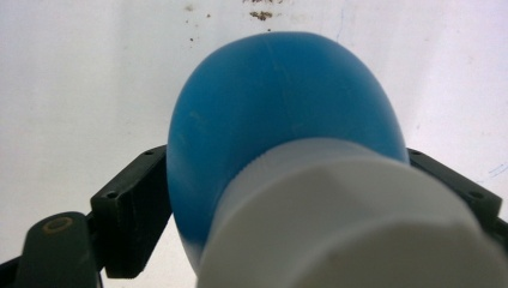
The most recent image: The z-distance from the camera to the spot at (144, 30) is 20 cm.
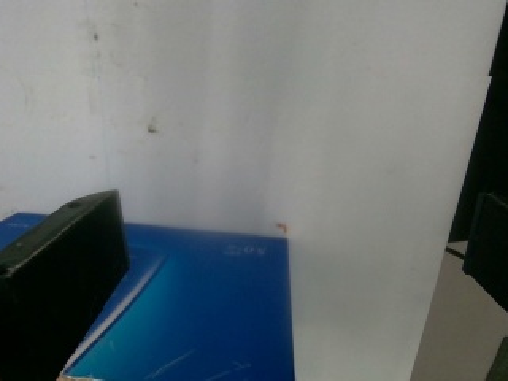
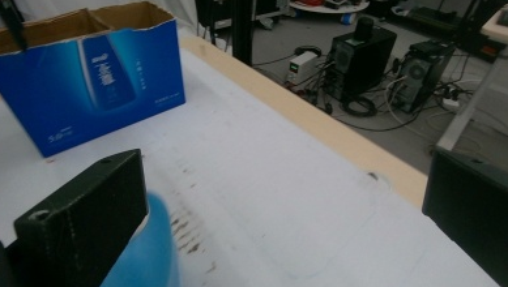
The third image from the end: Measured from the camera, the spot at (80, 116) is 20 cm away.
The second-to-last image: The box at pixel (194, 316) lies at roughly 20 cm from the camera.
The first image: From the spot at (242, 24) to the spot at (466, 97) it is 20 cm.
